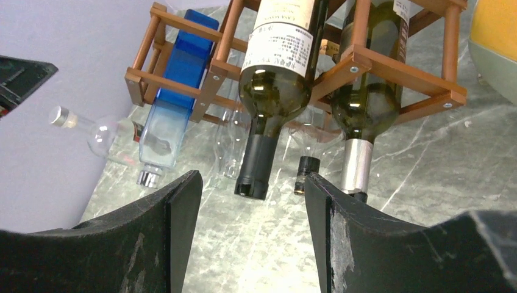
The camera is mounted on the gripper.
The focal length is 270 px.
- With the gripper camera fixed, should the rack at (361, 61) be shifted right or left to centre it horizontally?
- Left.
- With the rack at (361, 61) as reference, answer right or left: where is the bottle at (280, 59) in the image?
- Left.
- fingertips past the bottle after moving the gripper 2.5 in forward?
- Nope.
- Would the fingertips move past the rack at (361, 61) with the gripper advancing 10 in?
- Yep.
